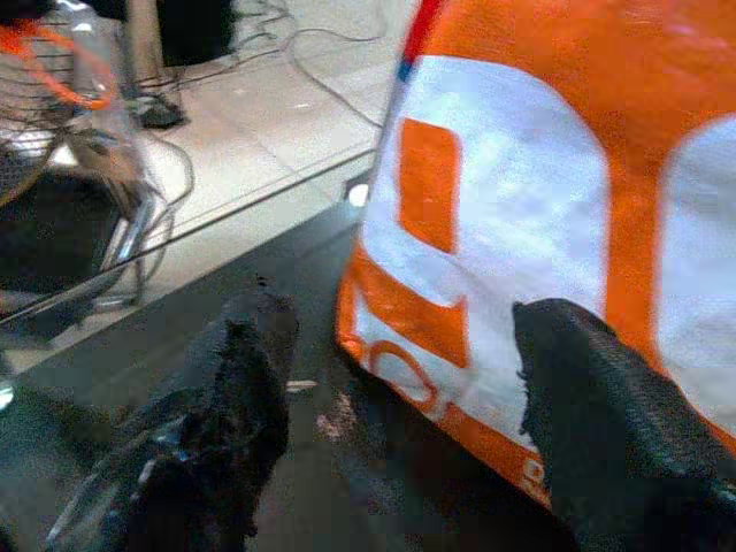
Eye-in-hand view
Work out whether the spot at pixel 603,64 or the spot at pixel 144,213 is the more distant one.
the spot at pixel 144,213
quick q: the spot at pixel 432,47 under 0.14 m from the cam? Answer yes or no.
no
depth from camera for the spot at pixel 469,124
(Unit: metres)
0.207 m
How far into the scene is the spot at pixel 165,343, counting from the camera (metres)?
0.343 m
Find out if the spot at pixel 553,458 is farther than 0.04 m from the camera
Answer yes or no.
yes
